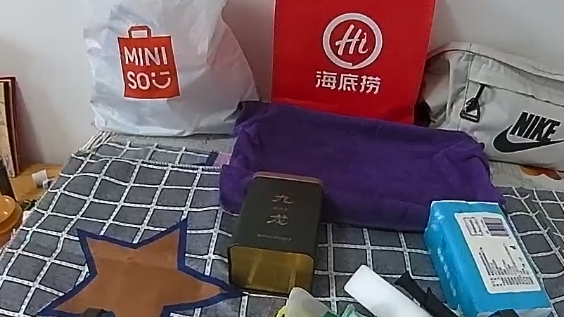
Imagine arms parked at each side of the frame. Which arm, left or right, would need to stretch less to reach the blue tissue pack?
right

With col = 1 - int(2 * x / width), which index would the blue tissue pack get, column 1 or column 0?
column 0

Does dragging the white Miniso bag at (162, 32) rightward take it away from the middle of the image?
no

